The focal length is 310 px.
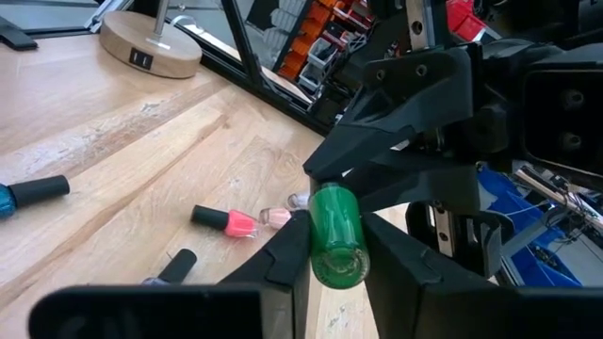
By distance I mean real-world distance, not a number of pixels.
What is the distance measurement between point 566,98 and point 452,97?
46 millimetres

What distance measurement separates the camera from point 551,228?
2638 millimetres

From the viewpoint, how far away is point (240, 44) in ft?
1.735

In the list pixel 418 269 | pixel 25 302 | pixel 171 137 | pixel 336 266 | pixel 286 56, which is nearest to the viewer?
pixel 418 269

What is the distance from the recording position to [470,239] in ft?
0.592

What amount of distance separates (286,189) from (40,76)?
11.50 inches

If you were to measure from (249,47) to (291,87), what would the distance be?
0.150 meters

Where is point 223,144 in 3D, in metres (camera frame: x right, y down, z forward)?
(-0.102, -0.035, 0.393)

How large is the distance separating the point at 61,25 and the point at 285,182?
374 millimetres

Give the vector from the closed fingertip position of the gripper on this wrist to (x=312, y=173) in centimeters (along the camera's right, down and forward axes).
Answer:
(-0.7, -1.8, 1.7)

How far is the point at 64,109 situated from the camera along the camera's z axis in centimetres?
29.7

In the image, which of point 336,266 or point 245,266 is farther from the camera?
point 336,266

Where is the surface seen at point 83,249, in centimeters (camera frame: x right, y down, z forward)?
(-15.2, 5.4, 20.8)

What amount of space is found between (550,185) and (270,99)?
2.466m

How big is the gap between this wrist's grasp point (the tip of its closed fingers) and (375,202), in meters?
0.034

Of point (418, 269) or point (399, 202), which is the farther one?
point (399, 202)

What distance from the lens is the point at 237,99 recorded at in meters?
0.516

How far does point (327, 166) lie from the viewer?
0.125 meters

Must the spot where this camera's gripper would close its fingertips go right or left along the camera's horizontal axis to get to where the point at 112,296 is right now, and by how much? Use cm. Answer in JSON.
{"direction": "left", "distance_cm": 3.2}

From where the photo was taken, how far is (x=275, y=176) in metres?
0.395

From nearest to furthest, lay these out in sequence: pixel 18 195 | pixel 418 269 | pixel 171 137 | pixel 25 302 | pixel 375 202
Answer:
pixel 418 269 < pixel 375 202 < pixel 25 302 < pixel 18 195 < pixel 171 137

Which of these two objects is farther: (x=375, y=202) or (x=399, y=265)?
(x=375, y=202)

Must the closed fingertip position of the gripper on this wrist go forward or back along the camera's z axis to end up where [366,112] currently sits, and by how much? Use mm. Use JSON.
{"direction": "forward", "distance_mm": 40}

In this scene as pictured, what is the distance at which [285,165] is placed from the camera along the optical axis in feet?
1.406

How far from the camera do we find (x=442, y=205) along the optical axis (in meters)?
0.158

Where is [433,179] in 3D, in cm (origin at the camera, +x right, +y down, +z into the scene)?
(6.2, 0.4, 14.4)

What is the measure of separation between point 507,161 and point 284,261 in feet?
0.447
